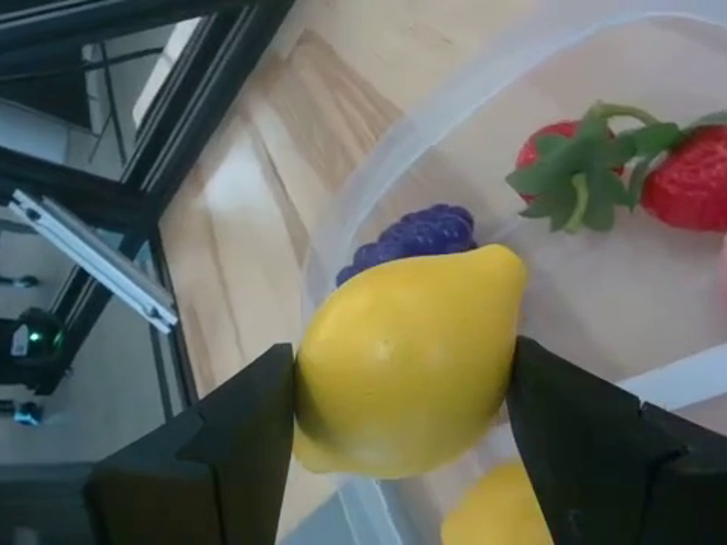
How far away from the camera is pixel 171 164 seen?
0.395 m

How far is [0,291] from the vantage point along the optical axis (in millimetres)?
3629

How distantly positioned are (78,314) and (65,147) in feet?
10.817

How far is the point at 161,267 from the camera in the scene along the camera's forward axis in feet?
1.320

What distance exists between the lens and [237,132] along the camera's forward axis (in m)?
0.359

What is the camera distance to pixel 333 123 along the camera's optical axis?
11.15 inches

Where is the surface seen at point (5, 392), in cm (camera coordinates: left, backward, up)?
(37.9, -50.7, -12.7)

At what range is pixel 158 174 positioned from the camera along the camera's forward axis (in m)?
0.400

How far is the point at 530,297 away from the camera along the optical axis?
0.594 ft

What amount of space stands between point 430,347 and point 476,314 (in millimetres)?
12

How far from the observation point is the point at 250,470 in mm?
72

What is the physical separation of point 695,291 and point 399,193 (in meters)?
0.130

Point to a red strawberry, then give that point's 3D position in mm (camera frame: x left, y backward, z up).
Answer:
(692,167), at (-85, -128, 27)

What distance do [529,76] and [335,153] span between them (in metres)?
0.114

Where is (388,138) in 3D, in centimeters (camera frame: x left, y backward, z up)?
(-1.3, -25.0, 6.8)

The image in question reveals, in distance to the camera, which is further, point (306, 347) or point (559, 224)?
point (559, 224)

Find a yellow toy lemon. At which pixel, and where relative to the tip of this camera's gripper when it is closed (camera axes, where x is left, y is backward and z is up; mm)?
[408,361], offset (0, 21, 3)

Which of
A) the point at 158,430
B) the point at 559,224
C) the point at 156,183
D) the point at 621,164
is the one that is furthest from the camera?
the point at 156,183

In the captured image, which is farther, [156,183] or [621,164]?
[156,183]
